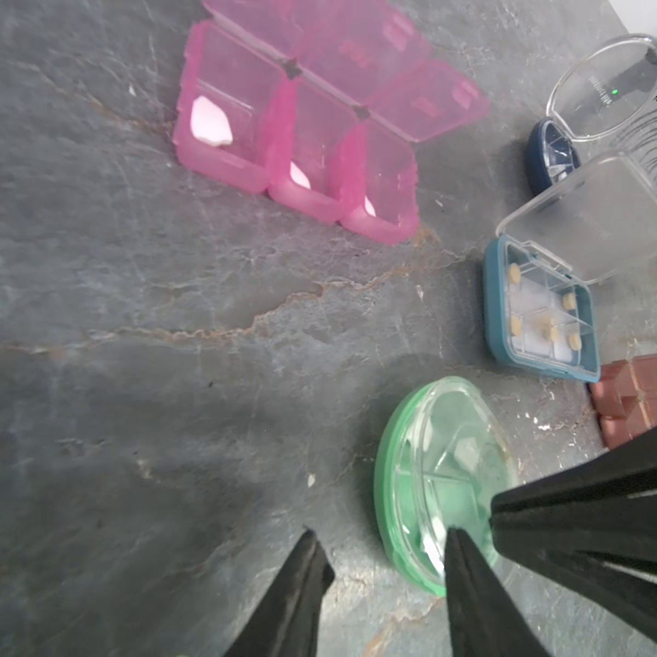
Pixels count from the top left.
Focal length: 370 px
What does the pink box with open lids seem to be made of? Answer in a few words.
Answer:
Translucent plastic
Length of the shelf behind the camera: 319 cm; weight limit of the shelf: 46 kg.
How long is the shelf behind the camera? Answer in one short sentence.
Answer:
The shelf behind the camera is 319 cm long.
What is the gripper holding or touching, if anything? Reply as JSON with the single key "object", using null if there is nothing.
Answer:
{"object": "round green container with a clear lid"}
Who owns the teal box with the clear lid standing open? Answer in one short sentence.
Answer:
The photo can't show who owns it, so I can't tell.
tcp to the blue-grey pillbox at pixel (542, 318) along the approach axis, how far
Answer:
Around 15.1cm
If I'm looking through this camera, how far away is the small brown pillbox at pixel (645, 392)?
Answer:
Around 27.7cm
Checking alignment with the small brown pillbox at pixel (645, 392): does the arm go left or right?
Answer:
Right
